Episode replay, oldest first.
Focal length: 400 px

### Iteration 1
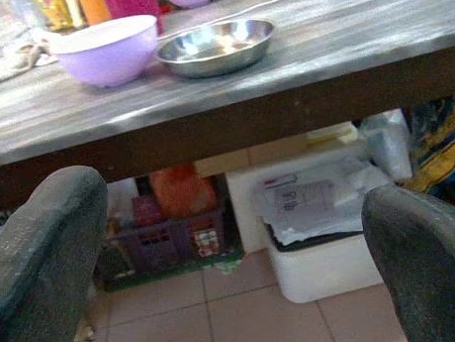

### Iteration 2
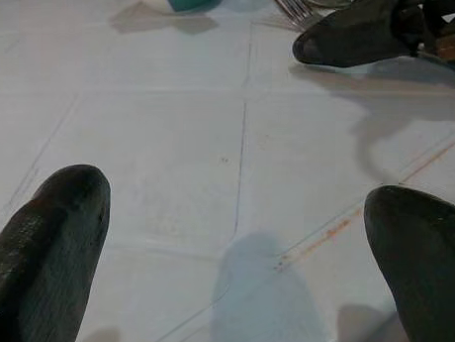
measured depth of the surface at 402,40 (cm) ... 19
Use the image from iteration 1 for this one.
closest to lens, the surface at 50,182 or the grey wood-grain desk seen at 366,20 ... surface at 50,182
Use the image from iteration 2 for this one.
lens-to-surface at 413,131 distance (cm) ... 18
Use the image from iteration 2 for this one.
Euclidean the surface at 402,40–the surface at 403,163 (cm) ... 6
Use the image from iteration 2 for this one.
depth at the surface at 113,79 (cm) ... 27
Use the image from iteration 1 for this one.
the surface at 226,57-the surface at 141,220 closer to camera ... surface at 226,57
